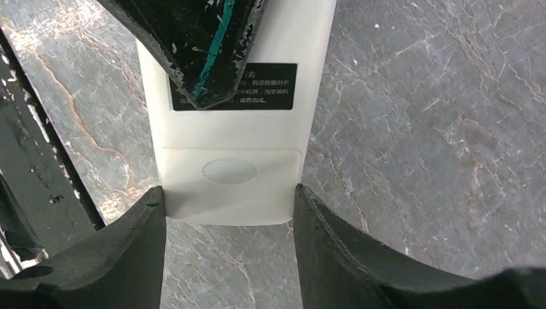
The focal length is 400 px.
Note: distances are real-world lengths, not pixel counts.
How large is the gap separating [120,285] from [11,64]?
22.1cm

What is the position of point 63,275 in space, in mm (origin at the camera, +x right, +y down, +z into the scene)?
(-37, 21, 66)

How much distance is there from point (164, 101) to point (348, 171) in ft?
0.61

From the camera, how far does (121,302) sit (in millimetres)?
78

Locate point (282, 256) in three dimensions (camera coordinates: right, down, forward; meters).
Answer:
(0.006, 0.073, 0.288)

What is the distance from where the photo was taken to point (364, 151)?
28.0 cm

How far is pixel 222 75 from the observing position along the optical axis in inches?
4.05

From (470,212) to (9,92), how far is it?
326 millimetres

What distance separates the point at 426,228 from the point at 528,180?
0.08 metres

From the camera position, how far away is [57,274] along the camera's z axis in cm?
6.7

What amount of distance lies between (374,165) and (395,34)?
8.8 centimetres

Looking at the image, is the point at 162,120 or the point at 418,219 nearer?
the point at 162,120

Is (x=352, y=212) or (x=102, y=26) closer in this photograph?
(x=102, y=26)

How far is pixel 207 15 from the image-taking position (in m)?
0.09

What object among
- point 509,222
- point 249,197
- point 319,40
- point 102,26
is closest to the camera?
point 319,40

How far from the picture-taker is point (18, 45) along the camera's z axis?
23.1 cm

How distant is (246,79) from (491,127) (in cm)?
23.7

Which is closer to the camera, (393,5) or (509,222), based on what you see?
(393,5)

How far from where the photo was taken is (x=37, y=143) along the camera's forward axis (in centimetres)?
24.4

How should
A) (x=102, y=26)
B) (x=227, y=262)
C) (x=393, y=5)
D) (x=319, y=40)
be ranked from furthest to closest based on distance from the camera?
(x=227, y=262)
(x=393, y=5)
(x=102, y=26)
(x=319, y=40)

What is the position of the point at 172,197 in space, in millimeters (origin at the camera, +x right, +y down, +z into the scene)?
(-37, 16, 143)

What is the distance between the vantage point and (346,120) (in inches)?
10.74

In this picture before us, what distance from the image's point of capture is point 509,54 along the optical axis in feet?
0.92
